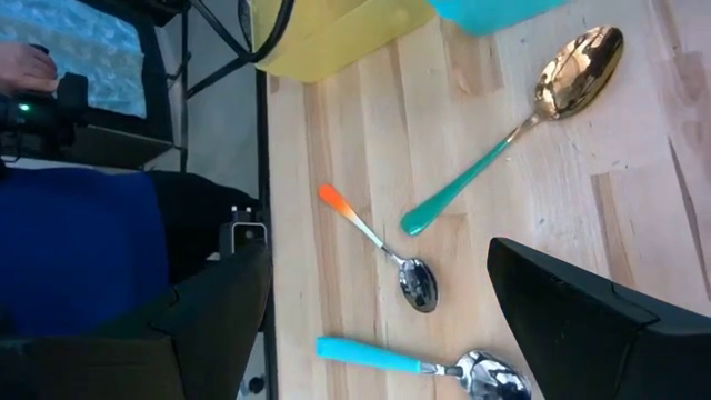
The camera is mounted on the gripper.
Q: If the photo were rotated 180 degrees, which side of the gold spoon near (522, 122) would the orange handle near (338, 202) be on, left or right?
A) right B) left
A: A)
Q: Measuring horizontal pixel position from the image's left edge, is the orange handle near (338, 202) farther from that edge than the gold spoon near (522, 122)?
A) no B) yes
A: A)
